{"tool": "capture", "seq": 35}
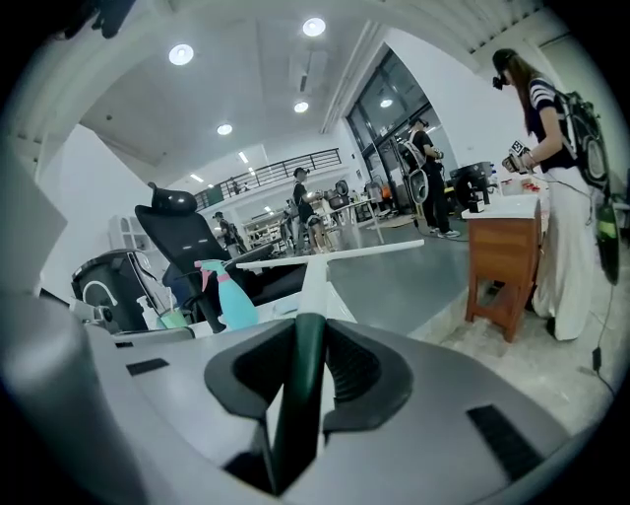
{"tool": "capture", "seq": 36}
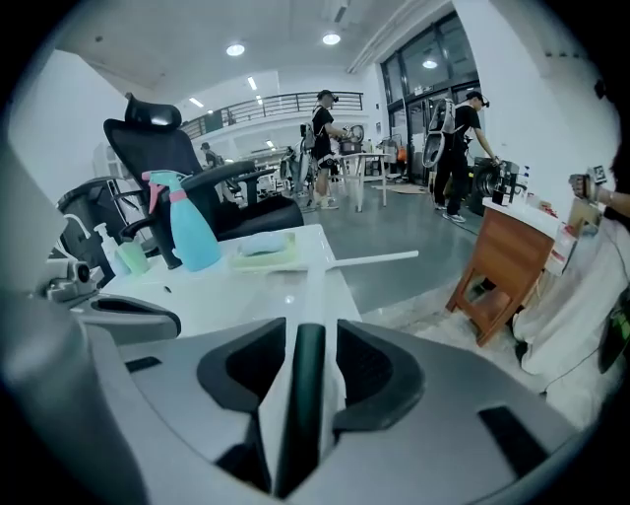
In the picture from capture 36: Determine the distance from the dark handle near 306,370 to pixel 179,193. 0.31 m
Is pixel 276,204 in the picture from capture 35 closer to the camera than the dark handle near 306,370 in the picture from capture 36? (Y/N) N
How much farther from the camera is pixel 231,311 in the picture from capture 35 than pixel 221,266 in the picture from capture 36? 0.08 m
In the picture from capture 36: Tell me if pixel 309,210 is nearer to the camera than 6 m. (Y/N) Y
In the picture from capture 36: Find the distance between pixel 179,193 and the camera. 0.20 m
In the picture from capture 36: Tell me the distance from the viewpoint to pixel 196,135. 4.01 m
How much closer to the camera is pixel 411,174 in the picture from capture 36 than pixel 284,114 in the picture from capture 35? 0.73 m
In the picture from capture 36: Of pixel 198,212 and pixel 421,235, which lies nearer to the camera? pixel 198,212
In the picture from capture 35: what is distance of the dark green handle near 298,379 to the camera 0.07 m
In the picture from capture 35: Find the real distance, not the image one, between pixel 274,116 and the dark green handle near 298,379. 6.77 m
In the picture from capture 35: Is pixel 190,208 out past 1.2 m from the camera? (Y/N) N
